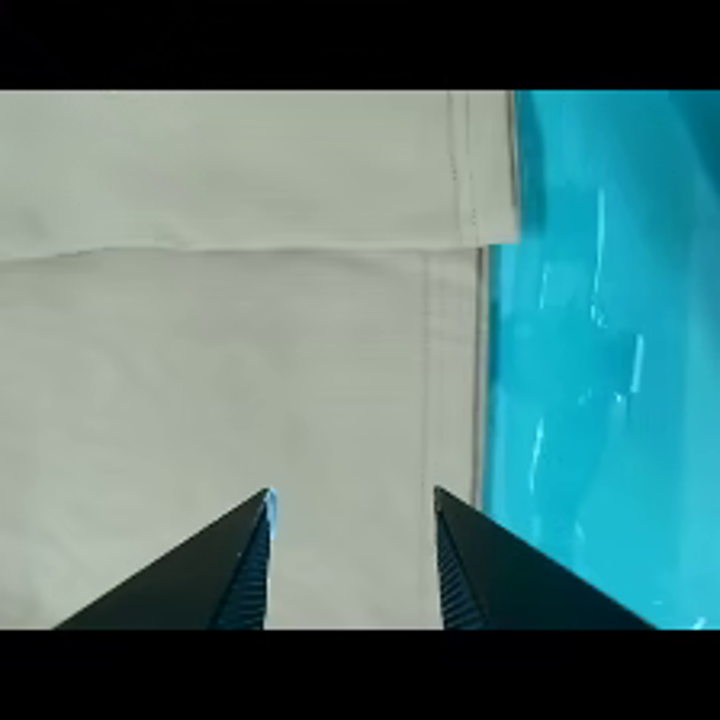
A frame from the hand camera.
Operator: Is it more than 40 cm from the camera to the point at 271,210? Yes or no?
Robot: no
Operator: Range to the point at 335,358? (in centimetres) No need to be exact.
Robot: 31 cm
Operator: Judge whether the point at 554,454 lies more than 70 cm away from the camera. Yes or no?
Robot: no
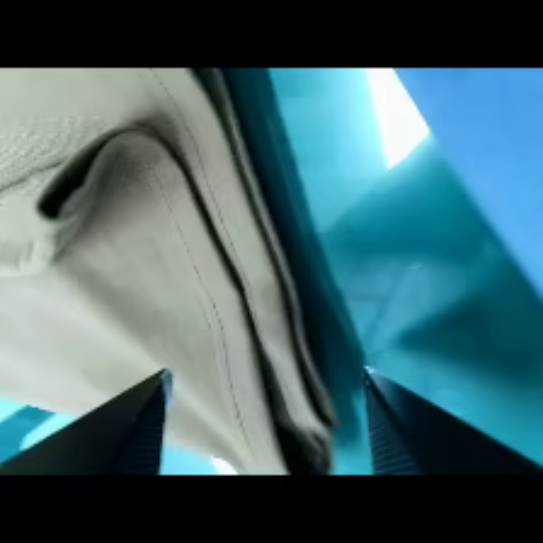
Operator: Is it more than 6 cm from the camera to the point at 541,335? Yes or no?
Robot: yes
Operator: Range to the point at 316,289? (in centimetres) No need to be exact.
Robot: 17 cm
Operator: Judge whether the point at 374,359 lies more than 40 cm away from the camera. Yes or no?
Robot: no
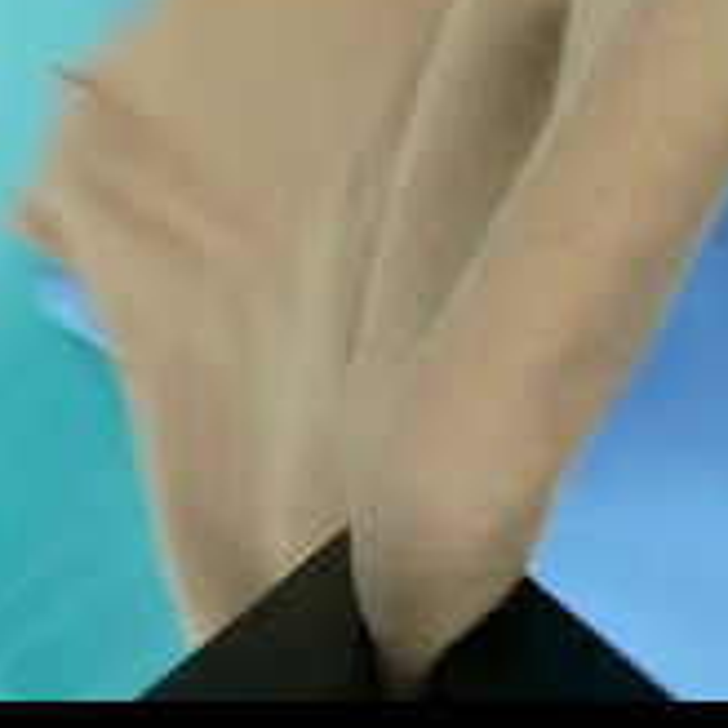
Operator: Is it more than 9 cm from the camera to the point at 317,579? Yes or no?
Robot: yes
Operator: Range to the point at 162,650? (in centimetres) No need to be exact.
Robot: 46 cm
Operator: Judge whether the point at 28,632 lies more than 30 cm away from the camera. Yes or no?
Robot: yes
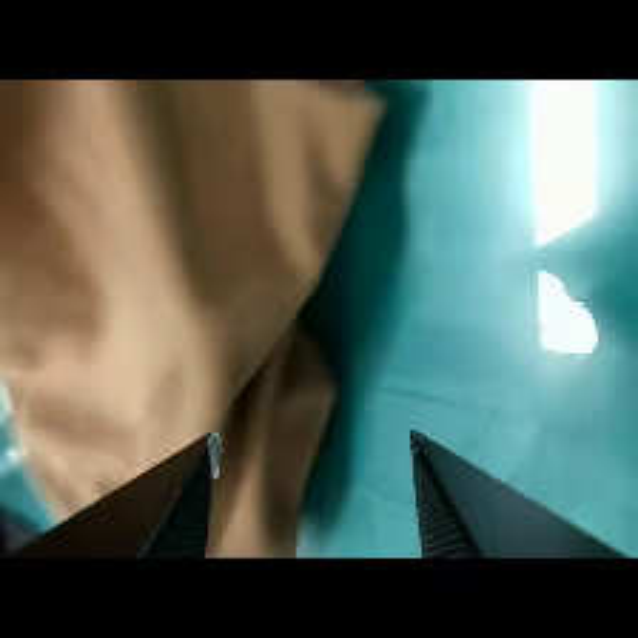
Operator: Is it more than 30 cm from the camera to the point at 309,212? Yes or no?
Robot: no
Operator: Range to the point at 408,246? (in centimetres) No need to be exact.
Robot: 19 cm
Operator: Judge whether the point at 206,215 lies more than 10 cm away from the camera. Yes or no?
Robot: yes
